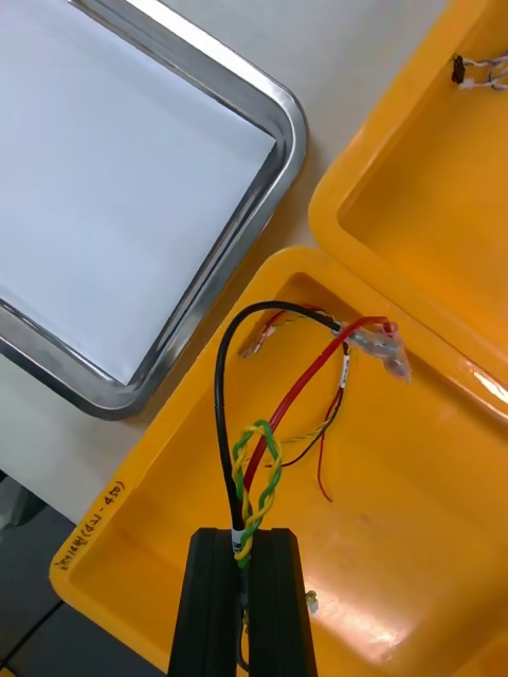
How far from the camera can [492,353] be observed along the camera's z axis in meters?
0.228

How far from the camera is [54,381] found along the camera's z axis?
0.308 metres

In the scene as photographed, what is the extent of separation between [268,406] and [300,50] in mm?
246

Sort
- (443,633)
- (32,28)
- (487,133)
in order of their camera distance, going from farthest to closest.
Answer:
(443,633), (32,28), (487,133)

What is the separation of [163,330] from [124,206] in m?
0.094

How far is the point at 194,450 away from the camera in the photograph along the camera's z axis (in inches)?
13.19

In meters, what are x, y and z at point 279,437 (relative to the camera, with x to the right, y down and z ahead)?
(0.027, 0.077, 0.322)

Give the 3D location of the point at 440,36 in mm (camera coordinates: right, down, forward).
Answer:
(95, -147, 200)

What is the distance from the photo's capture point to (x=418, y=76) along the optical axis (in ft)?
0.672

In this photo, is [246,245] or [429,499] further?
[429,499]

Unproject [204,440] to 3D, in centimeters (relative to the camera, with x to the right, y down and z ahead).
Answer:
(-3.2, 8.1, 33.2)

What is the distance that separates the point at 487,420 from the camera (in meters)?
0.298

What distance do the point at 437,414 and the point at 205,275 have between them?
0.643 ft

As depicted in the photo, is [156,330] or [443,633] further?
[443,633]

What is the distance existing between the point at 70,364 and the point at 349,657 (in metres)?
0.339

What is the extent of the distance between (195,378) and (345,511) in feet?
0.569

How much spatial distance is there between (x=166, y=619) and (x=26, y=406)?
206 mm

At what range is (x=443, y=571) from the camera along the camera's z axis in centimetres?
32.7

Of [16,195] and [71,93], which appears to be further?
[16,195]

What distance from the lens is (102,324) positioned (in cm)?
32.3

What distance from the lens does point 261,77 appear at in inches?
9.60

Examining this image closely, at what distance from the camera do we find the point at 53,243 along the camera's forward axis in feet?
1.036

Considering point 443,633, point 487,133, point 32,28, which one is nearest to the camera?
point 487,133
